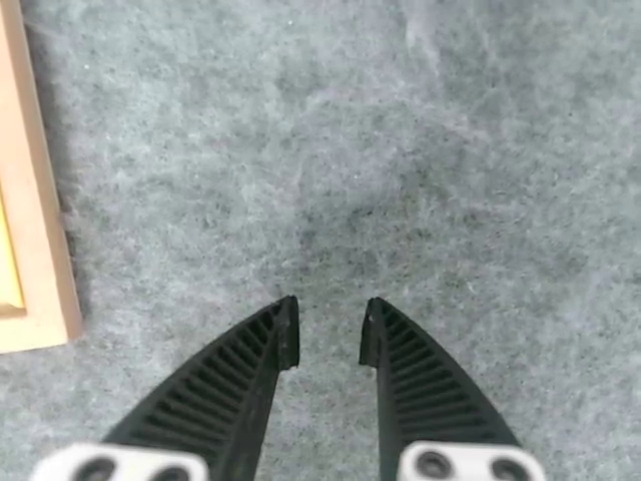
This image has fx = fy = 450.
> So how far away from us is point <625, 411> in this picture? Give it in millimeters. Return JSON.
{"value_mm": 149}
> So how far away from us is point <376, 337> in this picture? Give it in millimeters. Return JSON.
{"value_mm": 113}
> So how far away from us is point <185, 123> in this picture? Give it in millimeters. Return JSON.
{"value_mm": 131}
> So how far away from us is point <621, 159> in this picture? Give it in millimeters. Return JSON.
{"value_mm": 139}
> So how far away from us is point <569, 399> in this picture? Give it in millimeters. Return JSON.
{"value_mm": 147}
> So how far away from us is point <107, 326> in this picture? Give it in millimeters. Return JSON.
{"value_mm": 137}
